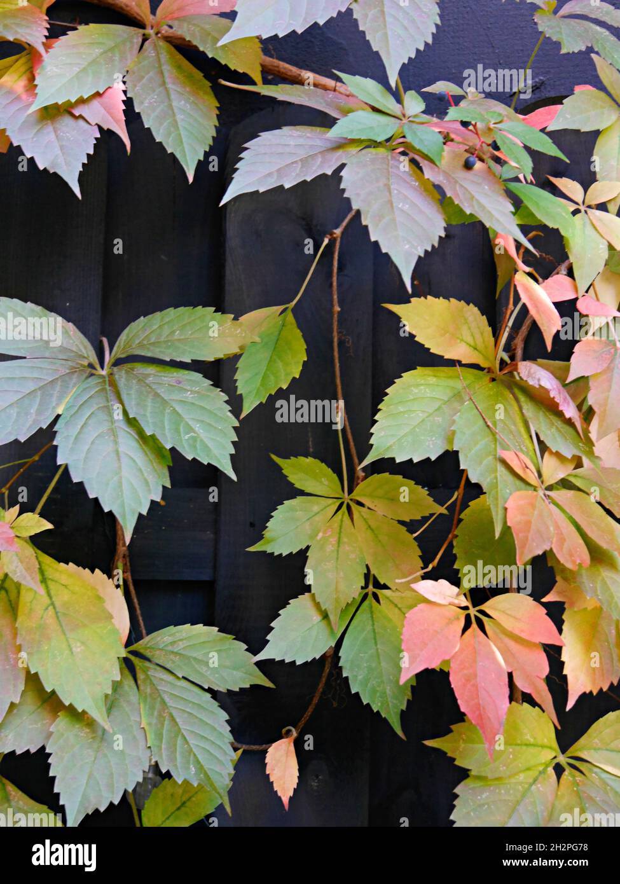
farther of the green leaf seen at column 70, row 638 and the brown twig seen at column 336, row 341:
brown twig
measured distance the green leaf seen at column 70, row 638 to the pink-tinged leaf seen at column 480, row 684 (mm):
263
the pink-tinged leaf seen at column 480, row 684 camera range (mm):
643
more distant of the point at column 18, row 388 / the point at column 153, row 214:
point at column 153, row 214
